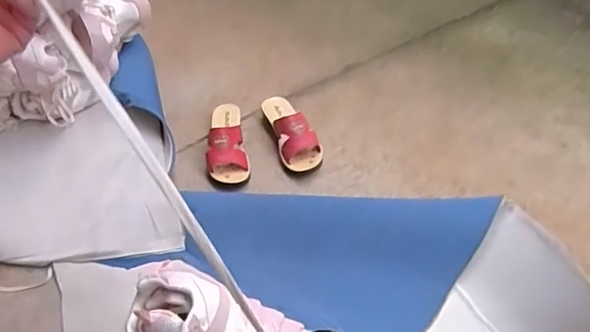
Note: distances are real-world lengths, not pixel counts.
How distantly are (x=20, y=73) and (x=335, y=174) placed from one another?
2.186ft

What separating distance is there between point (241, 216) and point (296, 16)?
704mm

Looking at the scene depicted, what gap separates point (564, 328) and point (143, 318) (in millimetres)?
609

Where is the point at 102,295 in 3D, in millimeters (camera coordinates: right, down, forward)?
(-340, 227, 885)

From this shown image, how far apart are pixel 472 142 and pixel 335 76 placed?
1.148 feet

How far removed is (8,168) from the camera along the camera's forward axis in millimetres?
1105

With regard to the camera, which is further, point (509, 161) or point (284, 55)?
point (284, 55)

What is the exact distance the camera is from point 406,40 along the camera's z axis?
1396mm

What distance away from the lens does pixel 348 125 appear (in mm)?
1177

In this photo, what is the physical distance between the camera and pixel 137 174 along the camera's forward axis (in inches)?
41.64

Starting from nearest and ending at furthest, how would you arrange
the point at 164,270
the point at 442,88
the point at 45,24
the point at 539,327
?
the point at 164,270, the point at 539,327, the point at 45,24, the point at 442,88

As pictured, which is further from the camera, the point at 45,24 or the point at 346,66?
the point at 346,66

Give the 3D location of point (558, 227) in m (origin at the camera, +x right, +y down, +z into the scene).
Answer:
(0.467, 0.111, 1.003)

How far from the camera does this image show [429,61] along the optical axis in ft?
4.43

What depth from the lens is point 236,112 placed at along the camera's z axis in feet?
3.79

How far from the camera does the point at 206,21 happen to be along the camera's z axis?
154.8 cm

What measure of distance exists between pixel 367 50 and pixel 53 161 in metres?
0.80

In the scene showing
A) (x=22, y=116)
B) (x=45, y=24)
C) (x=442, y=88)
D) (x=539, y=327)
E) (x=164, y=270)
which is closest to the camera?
(x=164, y=270)

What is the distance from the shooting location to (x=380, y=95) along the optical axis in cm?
124.8

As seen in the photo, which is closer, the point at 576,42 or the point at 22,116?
the point at 22,116

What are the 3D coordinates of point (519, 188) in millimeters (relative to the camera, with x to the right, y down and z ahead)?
(421, 44, 1057)

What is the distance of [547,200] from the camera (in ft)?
3.42

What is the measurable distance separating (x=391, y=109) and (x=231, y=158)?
0.39 meters
